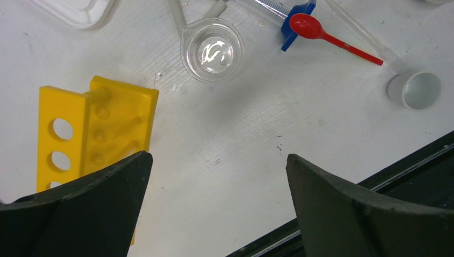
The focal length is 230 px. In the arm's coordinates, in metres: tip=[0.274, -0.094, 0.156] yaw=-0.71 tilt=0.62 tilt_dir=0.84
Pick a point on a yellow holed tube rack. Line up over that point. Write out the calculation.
Yellow holed tube rack: pixel (96, 126)
Going straight down, the gripper lands at: (221, 113)
Error right in the image ≈ -0.152 m
Error up in the image ≈ -0.012 m
Image right, in the arm's axes = (cos(yaw), sin(yaw)) = (cos(-0.71), sin(-0.71)) = (0.758, -0.652)
Image up, in the arm's axes = (-sin(yaw), cos(yaw)) = (0.652, 0.758)
Move = error right × image right + error up × image up = -0.152 × (0.758, -0.652) + (-0.012) × (0.652, 0.758) = (-0.123, 0.090) m
Target = tip + move = (0.274, -0.094) + (-0.123, 0.090) = (0.151, -0.004) m
Length of the move = √((-0.123)² + 0.090²) = 0.152 m
Lined up to begin with (within 0.02 m)? 0.152 ≥ 0.02, so no
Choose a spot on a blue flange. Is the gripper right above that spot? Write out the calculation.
Blue flange: pixel (287, 38)
Going straight down, the gripper lands at: (221, 113)
Error right in the image ≈ 0.069 m
Error up in the image ≈ 0.086 m
Image right, in the arm's axes = (cos(yaw), sin(yaw)) = (cos(-0.71), sin(-0.71)) = (0.758, -0.652)
Image up, in the arm's axes = (-sin(yaw), cos(yaw)) = (0.652, 0.758)
Move = error right × image right + error up × image up = 0.069 × (0.758, -0.652) + 0.086 × (0.652, 0.758) = (0.108, 0.020) m
Target = tip + move = (0.274, -0.094) + (0.108, 0.020) = (0.382, -0.074) m
Length of the move = √(0.108² + 0.020²) = 0.110 m
Lined up (within 0.02 m)? 0.110 ≥ 0.02, so no
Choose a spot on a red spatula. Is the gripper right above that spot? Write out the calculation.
Red spatula: pixel (326, 36)
Going straight down, the gripper lands at: (221, 113)
Error right in the image ≈ 0.107 m
Error up in the image ≈ 0.086 m
Image right, in the arm's axes = (cos(yaw), sin(yaw)) = (cos(-0.71), sin(-0.71)) = (0.758, -0.652)
Image up, in the arm's axes = (-sin(yaw), cos(yaw)) = (0.652, 0.758)
Move = error right × image right + error up × image up = 0.107 × (0.758, -0.652) + 0.086 × (0.652, 0.758) = (0.137, -0.005) m
Target = tip + move = (0.274, -0.094) + (0.137, -0.005) = (0.411, -0.099) m
Length of the move = √(0.137² + (-0.005)²) = 0.137 m
Lined up (within 0.02 m)? 0.137 ≥ 0.02, so no
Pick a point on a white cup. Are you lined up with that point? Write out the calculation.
White cup: pixel (420, 90)
Going straight down, the gripper lands at: (221, 113)
Error right in the image ≈ 0.232 m
Error up in the image ≈ 0.032 m
Image right, in the arm's axes = (cos(yaw), sin(yaw)) = (cos(-0.71), sin(-0.71)) = (0.758, -0.652)
Image up, in the arm's axes = (-sin(yaw), cos(yaw)) = (0.652, 0.758)
Move = error right × image right + error up × image up = 0.232 × (0.758, -0.652) + 0.032 × (0.652, 0.758) = (0.197, -0.127) m
Target = tip + move = (0.274, -0.094) + (0.197, -0.127) = (0.471, -0.221) m
Length of the move = √(0.197² + (-0.127)²) = 0.234 m
Lined up (within 0.02 m)? 0.234 ≥ 0.02, so no
